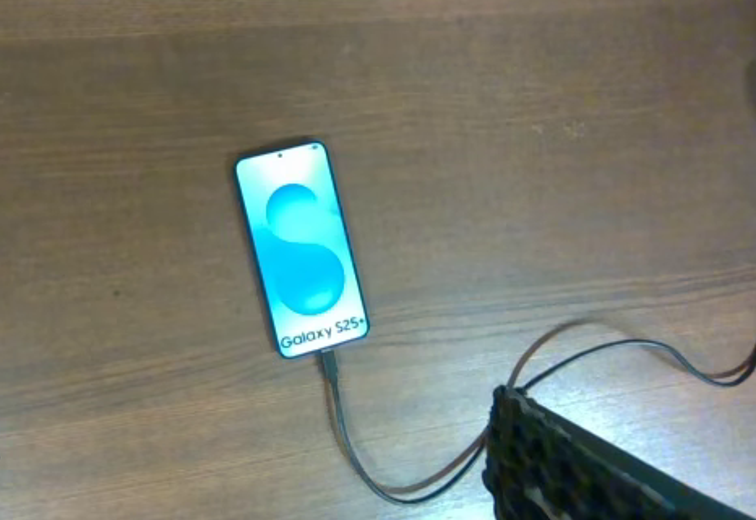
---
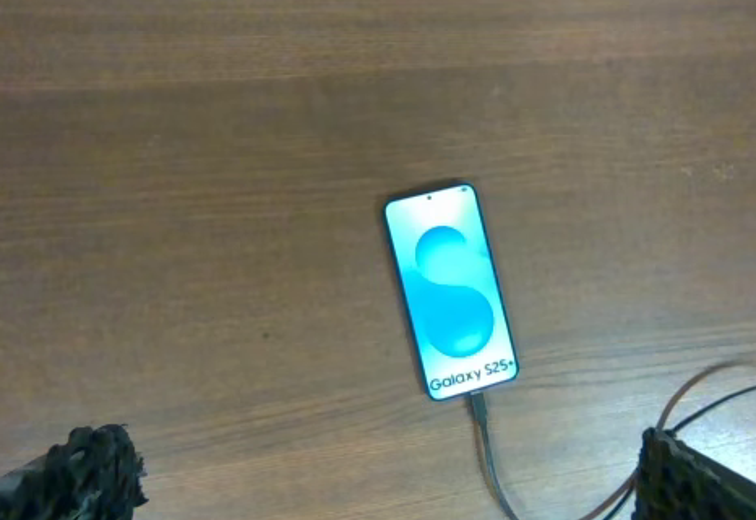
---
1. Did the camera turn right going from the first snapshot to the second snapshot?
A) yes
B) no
B
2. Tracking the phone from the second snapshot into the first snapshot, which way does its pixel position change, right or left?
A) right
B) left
B
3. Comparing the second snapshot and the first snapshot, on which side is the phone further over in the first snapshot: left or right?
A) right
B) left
B
